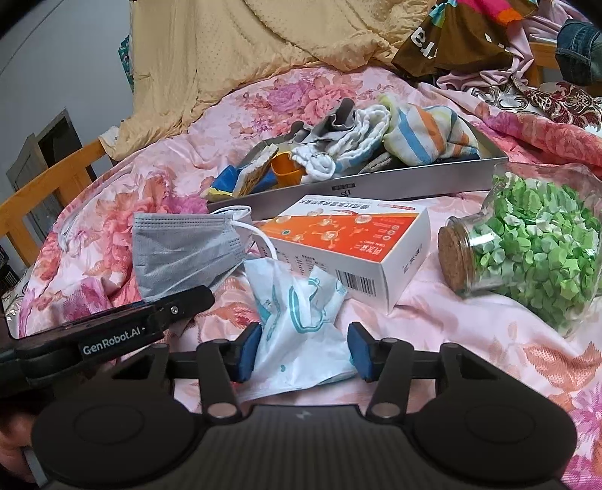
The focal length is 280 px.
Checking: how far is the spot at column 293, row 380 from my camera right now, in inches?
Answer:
~4.8 inches
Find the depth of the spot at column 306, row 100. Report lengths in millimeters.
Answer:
~612 millimeters
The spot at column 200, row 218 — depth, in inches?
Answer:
~7.5 inches
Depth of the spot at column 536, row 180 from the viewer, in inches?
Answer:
~6.2 inches
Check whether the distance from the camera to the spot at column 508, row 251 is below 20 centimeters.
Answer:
yes
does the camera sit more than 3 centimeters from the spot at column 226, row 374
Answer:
yes
